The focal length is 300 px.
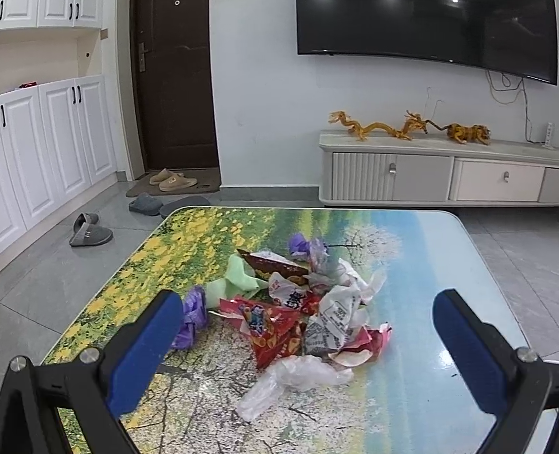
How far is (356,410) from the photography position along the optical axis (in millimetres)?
229

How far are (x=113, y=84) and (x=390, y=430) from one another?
2608 millimetres

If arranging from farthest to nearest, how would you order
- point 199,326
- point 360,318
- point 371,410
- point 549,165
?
point 549,165
point 199,326
point 360,318
point 371,410

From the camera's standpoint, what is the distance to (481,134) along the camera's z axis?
1234 millimetres

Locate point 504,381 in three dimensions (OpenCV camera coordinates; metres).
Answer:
(0.056, 0.042, 0.053)

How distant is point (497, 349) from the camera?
0.204 feet

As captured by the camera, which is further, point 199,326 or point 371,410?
point 199,326

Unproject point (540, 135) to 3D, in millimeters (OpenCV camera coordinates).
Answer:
(1628, -545, 1273)

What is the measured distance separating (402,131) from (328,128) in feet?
1.281

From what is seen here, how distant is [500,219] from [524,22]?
1181 millimetres

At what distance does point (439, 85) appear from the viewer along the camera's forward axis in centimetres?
127.9

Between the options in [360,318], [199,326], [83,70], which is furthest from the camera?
[83,70]

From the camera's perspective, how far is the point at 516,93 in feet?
3.915

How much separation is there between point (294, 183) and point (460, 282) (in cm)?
139.1

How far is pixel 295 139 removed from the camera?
1569mm

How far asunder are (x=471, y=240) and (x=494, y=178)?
110.0 centimetres

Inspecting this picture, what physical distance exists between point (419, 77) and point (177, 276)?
4.858ft

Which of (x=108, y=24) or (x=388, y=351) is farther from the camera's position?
(x=108, y=24)

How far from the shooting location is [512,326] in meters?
0.267

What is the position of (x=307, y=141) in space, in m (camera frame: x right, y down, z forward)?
(0.150, -0.459, 1.562)

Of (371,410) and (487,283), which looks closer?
(371,410)

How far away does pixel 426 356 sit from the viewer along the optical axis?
10.56 inches

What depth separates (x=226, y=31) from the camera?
1338mm
